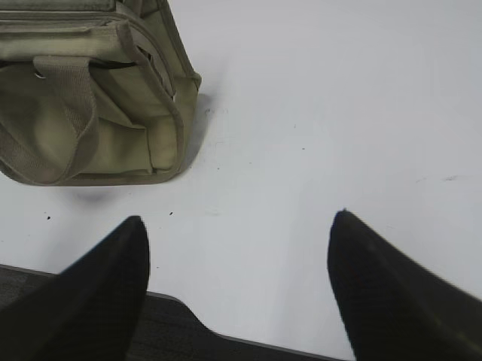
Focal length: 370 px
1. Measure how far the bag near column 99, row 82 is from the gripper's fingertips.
252 millimetres from the fingertips.
